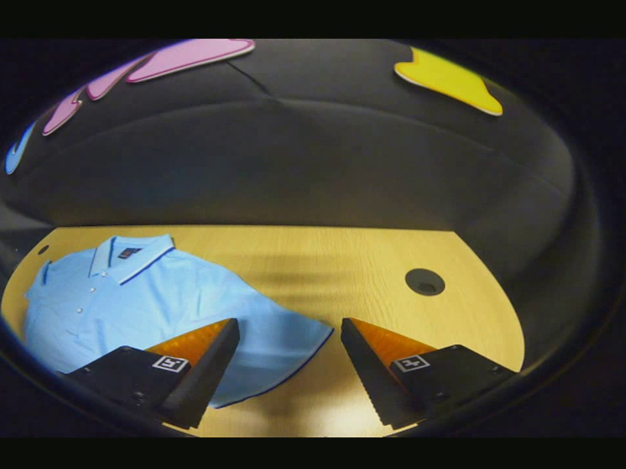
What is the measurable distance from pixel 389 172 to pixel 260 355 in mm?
295

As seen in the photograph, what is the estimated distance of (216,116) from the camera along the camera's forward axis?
17.2 centimetres

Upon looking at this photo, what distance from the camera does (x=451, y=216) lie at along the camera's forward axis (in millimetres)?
320

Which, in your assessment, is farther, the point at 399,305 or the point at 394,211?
the point at 394,211

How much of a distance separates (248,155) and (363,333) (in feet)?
0.83

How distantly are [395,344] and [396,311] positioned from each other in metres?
0.10

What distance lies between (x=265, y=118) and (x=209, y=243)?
20.9 cm

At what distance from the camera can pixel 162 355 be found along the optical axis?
54 millimetres

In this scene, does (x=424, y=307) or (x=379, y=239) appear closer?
(x=424, y=307)

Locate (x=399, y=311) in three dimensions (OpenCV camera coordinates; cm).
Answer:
(9.5, 8.8, 17.8)

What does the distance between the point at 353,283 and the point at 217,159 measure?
25.0 centimetres

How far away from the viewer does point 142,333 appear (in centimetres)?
11.1

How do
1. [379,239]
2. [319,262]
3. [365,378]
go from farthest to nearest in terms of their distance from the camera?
1. [379,239]
2. [319,262]
3. [365,378]

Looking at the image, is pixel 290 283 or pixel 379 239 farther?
pixel 379 239

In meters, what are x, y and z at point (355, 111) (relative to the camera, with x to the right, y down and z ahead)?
(0.057, -0.167, 0.182)

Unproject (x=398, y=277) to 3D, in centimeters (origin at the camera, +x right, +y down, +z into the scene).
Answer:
(10.9, 5.7, 22.4)

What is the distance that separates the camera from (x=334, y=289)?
20.3 cm

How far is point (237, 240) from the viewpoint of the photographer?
0.27 m

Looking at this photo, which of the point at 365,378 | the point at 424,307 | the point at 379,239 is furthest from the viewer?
the point at 379,239

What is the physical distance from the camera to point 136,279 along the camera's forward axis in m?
0.17

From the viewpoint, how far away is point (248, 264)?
0.744 ft

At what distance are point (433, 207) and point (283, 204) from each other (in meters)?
0.27

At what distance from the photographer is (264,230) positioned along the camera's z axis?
0.30 m
